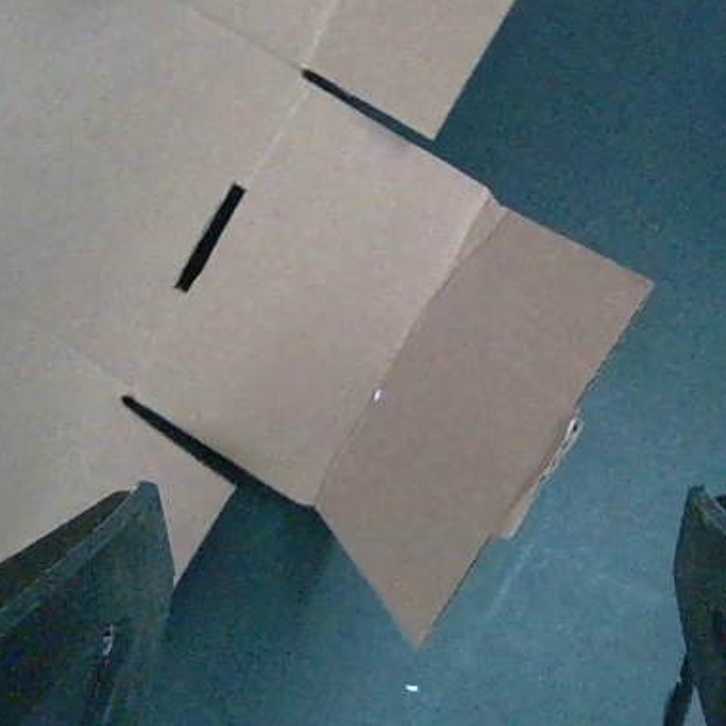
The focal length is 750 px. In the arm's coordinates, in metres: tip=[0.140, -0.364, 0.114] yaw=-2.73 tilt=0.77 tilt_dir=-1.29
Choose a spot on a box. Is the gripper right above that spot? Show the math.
Box: at (94, 193)
Spot straight below the gripper: (386, 529)
Gap right in the image ≈ -0.077 m
Gap up in the image ≈ 0.083 m
Image right, in the arm's axes = (cos(yaw), sin(yaw)) = (cos(-2.73), sin(-2.73)) = (-0.916, -0.400)
Image up, in the arm's axes = (-sin(yaw), cos(yaw)) = (0.400, -0.916)
Move = gap right × image right + gap up × image up = -0.077 × (-0.916, -0.400) + 0.083 × (0.400, -0.916) = (0.104, -0.045) m
Target = tip + move = (0.140, -0.364) + (0.104, -0.045) = (0.244, -0.409) m
Distance to move = √(0.104² + (-0.045)²) = 0.113 m
Lined up (within 0.02 m)? 0.113 ≥ 0.02, so no
